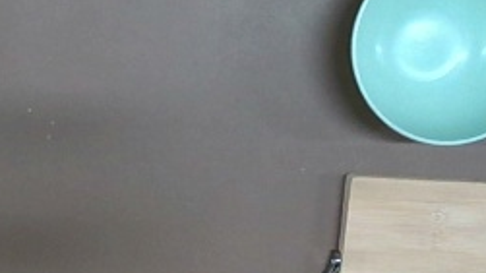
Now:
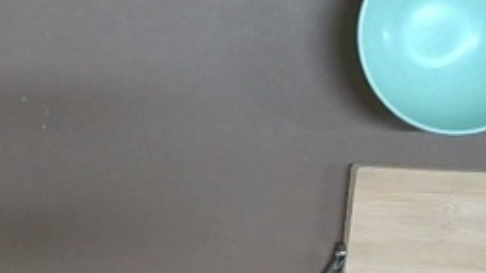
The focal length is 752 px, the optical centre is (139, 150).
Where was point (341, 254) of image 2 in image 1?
[337, 262]
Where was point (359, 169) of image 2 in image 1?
[353, 179]
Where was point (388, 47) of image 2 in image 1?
[381, 61]
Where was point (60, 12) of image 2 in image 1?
[66, 26]
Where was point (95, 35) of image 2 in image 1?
[99, 49]
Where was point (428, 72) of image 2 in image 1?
[420, 85]
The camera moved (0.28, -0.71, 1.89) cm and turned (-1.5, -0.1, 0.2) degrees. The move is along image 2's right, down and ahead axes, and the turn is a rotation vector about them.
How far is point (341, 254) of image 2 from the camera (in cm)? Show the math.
Same point in image 1: (337, 262)
Lens distortion: small
Without the rotation = (337, 262) rotated by (1.5, 0.1, -0.2) degrees = (338, 241)
Parallax in y = 241 − 254 = -13 px
Pixels from centre = 241 − 150 = 91 px
Depth = (focal length × move down − pixels from centre × move ahead) ÷ parallax = (752 × (-0.71) − 91 × 1.89) ÷ (-13) = (-533.92 − 171.99) ÷ (-13) = -705.91 ÷ (-13) = 54.3 cm
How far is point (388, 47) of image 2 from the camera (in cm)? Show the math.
Same point in image 1: (381, 61)
Lens distortion: small
Without the rotation = (381, 61) rotated by (1.5, 0.1, -0.2) degrees = (383, 40)
Parallax in y = 40 − 47 = -7 px, too small to triangulate
Estimated depth ≈ 51.3 cm
